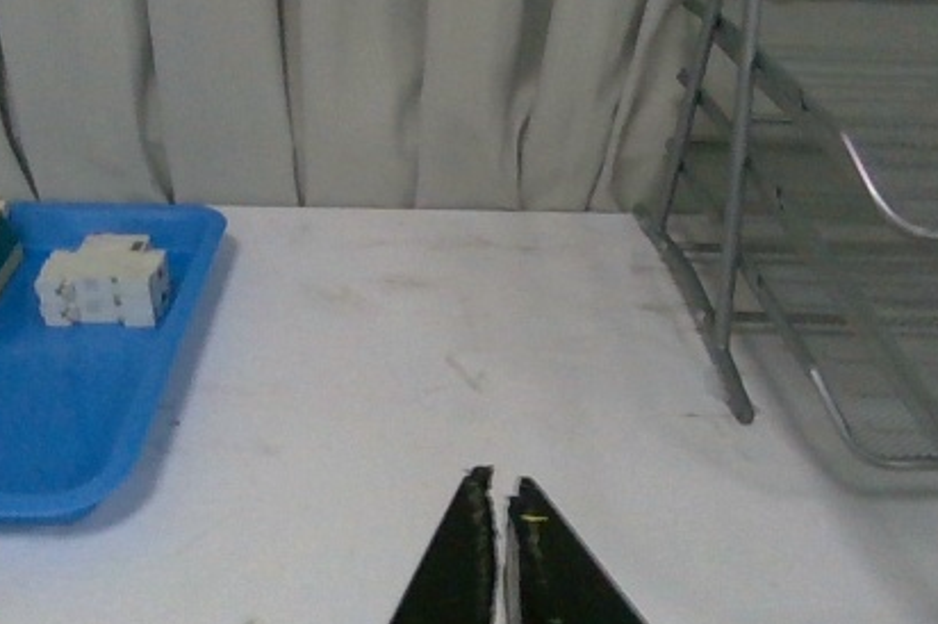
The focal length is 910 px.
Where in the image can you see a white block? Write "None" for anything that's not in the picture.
column 103, row 283
